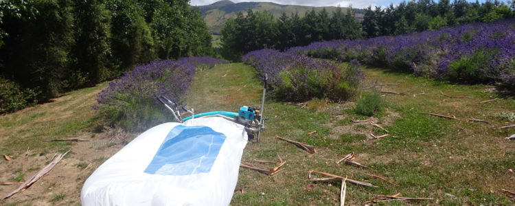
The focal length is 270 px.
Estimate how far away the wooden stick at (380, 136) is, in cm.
476.4
